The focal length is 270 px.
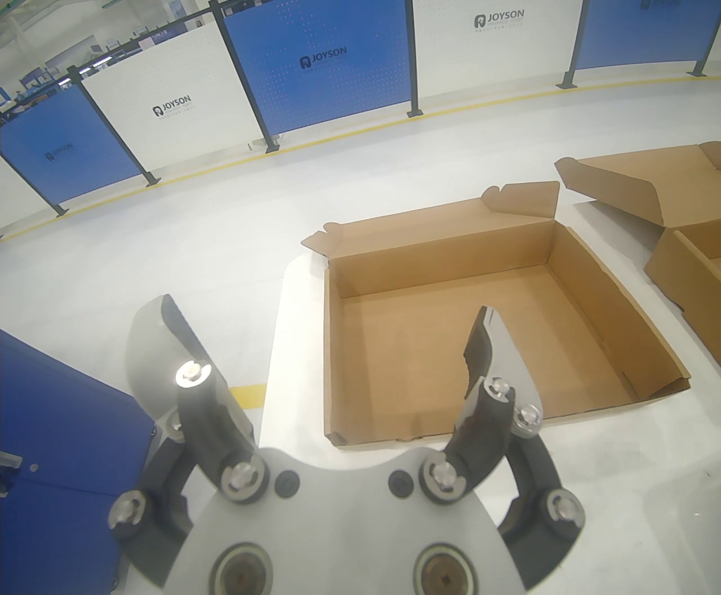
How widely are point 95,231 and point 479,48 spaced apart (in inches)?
159.09

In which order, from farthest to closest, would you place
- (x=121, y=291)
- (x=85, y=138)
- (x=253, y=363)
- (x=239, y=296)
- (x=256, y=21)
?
(x=85, y=138) → (x=256, y=21) → (x=121, y=291) → (x=239, y=296) → (x=253, y=363)

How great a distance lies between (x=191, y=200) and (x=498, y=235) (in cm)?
288.2

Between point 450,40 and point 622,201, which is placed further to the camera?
point 450,40

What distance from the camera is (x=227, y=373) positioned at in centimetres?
125.0

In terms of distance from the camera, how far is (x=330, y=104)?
8.494 feet

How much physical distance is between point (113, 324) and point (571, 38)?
14.016ft

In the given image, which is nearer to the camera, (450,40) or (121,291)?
(121,291)

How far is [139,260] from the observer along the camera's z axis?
2038mm

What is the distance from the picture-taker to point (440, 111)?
8.557ft

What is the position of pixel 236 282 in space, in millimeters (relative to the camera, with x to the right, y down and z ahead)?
(-695, -88, 1644)

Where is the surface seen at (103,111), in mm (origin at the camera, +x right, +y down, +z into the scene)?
(-2431, -1827, 2432)

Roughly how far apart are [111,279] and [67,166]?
2148 millimetres

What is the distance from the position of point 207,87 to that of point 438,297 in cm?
313.4

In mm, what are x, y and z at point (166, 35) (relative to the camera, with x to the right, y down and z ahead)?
(-1547, -2207, 2051)

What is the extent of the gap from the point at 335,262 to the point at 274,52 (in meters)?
2.821

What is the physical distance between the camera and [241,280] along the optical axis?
1.641 m

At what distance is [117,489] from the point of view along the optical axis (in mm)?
876

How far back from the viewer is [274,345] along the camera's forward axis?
0.386 m

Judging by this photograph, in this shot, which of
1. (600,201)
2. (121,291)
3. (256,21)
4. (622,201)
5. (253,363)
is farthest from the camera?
(256,21)

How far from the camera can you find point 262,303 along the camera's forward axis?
1.492 metres

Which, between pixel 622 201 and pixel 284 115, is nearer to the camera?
pixel 622 201

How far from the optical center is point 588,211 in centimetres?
42.9
